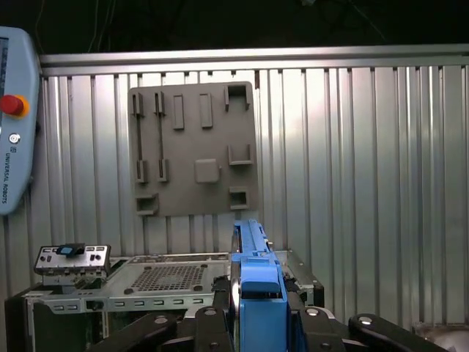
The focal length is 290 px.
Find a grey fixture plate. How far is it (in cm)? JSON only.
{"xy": [194, 150], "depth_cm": 48.3}
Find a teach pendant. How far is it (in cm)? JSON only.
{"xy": [15, 125], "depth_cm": 44.9}
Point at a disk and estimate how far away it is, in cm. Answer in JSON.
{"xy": [256, 287], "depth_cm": 12.6}
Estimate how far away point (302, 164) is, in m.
0.494
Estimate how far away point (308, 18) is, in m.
1.274
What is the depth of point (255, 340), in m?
0.122
